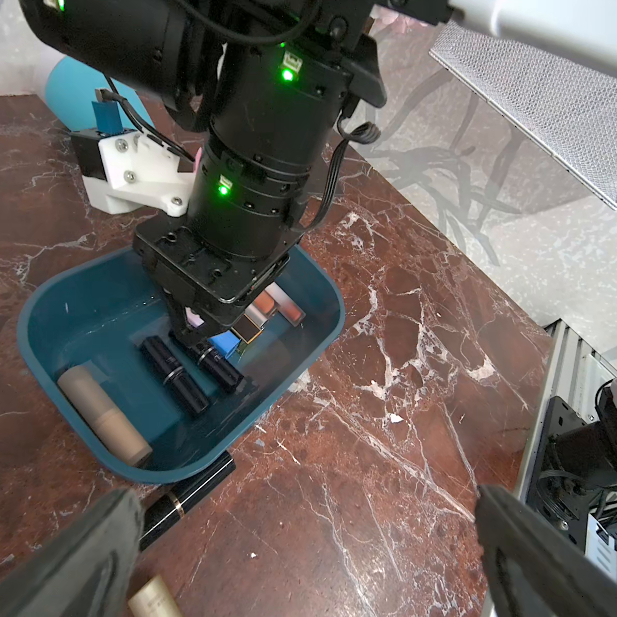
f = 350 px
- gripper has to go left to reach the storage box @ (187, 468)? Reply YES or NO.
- YES
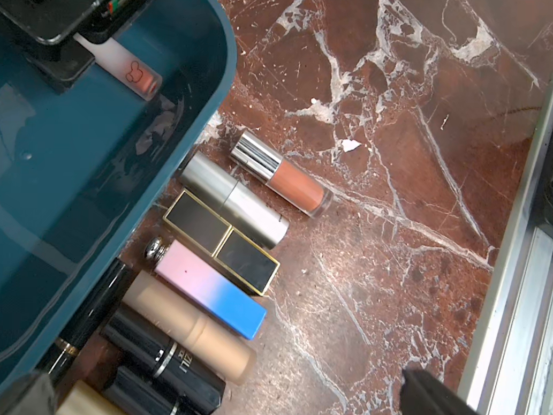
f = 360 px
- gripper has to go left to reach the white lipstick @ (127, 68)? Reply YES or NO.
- YES
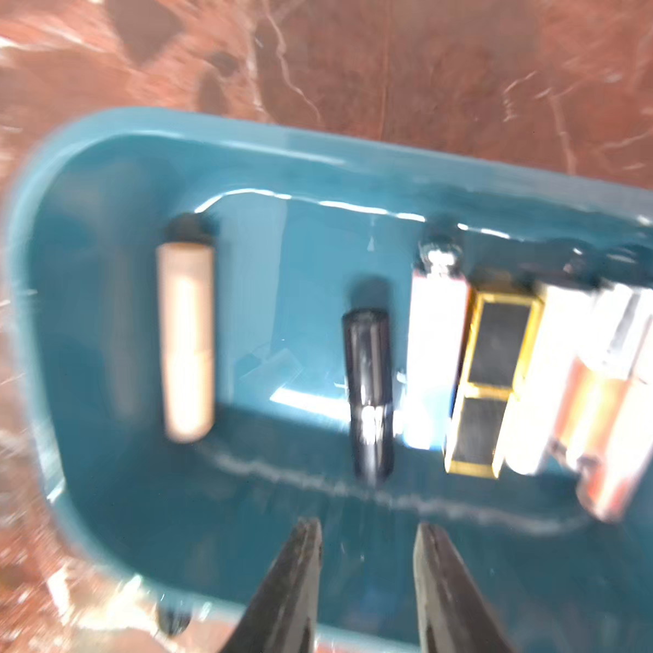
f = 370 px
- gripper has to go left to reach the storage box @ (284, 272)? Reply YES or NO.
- YES
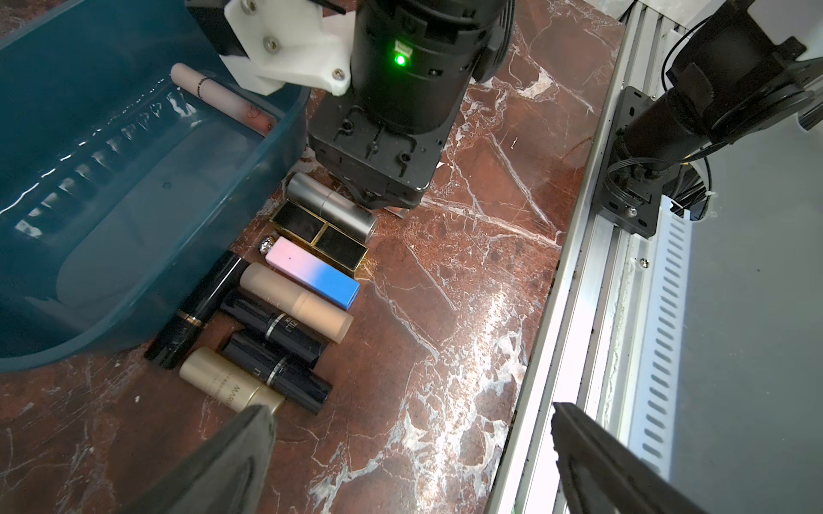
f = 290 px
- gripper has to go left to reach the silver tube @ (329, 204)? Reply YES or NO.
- YES
